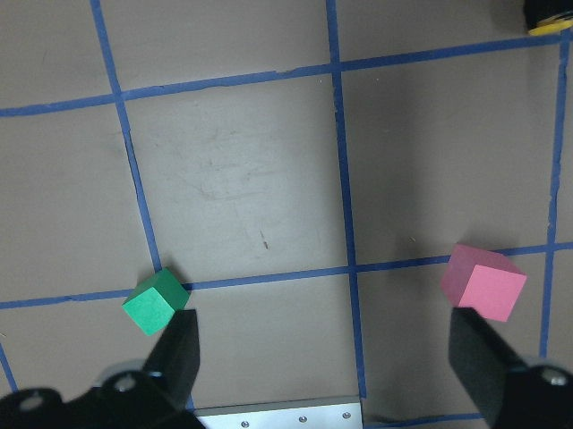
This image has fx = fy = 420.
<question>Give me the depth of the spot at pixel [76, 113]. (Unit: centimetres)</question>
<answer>About 46 centimetres.</answer>
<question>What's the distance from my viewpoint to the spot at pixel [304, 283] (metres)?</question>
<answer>About 0.52 metres.</answer>
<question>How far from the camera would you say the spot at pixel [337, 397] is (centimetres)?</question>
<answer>About 58 centimetres.</answer>
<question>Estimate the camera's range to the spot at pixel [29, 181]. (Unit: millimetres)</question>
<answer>About 486 millimetres.</answer>
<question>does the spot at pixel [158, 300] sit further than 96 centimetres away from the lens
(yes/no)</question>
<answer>No.</answer>
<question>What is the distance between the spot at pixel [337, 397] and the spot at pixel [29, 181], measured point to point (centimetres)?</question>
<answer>About 48 centimetres.</answer>
